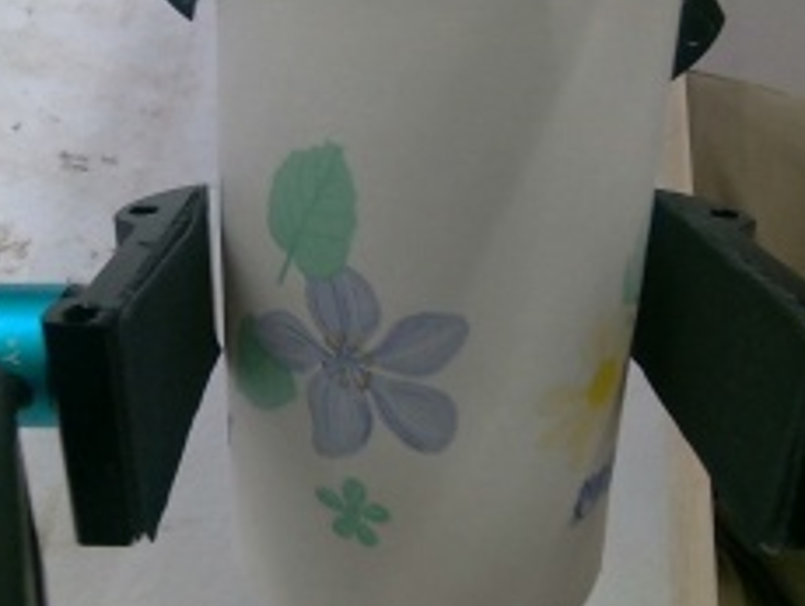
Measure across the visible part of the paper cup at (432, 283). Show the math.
Actual size ≈ 4.3 cm
Edges: (225, 283), (635, 283)
Apparent size = 635 − 225 = 410 px
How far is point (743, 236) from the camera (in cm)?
8.2
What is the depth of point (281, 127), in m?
0.071
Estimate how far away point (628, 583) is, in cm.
16.6
